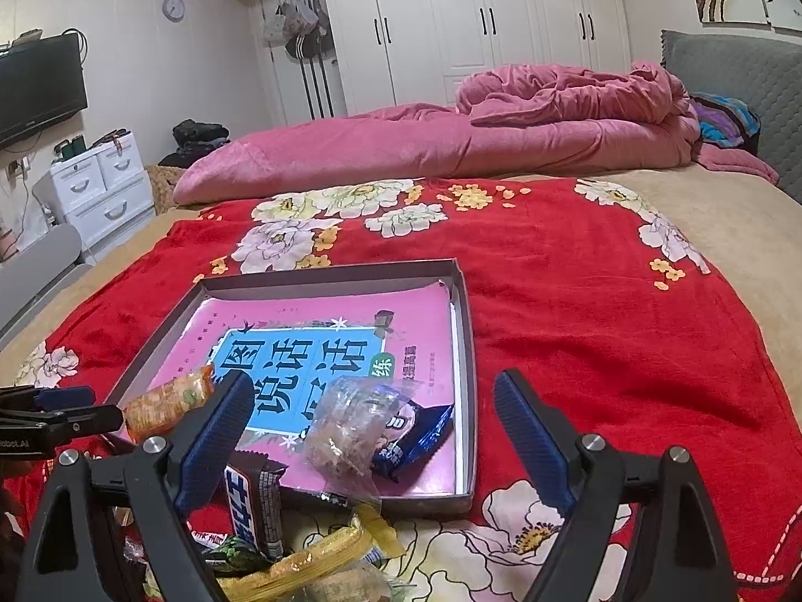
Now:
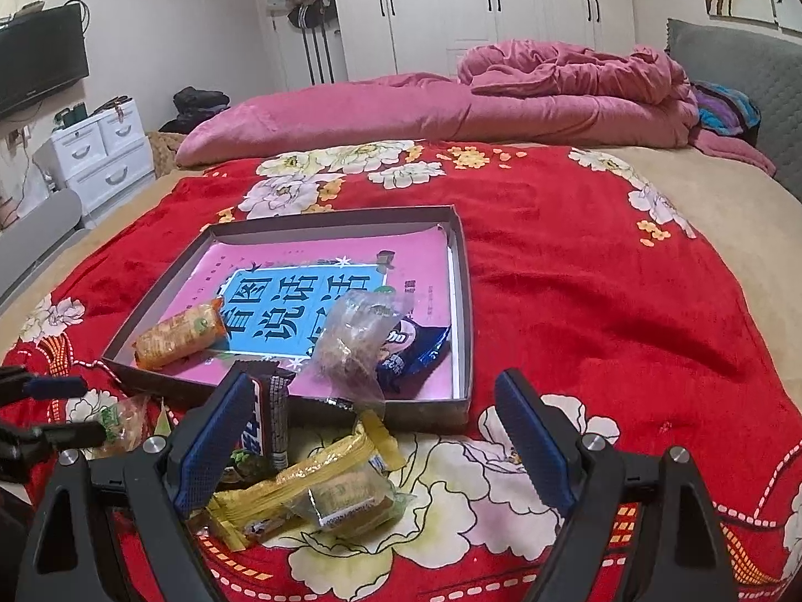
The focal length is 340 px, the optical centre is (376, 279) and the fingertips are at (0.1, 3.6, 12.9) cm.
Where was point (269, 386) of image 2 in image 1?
[258, 482]
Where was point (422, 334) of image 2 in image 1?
[423, 417]
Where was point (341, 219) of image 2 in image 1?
[336, 275]
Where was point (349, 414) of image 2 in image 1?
[344, 508]
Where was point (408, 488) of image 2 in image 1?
[407, 576]
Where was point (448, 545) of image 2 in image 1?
out of view
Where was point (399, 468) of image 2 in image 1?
[398, 556]
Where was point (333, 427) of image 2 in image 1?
[329, 512]
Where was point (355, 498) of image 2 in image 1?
[350, 598]
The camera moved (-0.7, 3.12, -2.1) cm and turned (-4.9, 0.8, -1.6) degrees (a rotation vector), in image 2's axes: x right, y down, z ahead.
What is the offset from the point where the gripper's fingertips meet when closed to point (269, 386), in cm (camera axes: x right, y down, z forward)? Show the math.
Match in image 1: (258, 482)
Lens distortion: too large to triangulate
Depth: about 17.0 cm
Right of the camera: about -5.8 cm
Down from the camera: about 5.7 cm
Offset = (right, down, depth) - fingertips = (-5.8, 5.7, 17.0) - (0.1, 3.6, 12.9) = (-5.9, 2.1, 4.1) cm
Between the fingers? no
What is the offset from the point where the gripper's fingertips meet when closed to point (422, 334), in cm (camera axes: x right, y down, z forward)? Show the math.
Match in image 1: (423, 417)
Lens distortion: too large to triangulate
Depth: about 22.1 cm
Right of the camera = (x - centre x) * depth / focal length = (422 - 376) * 22.1 / 340 = 3.0 cm
Down from the camera = (y - centre y) * depth / focal length = (334 - 279) * 22.1 / 340 = 3.6 cm
Offset = (right, down, depth) - fingertips = (3.0, 3.6, 22.1) - (0.1, 3.6, 12.9) = (2.9, 0.0, 9.2) cm
Between the fingers? no
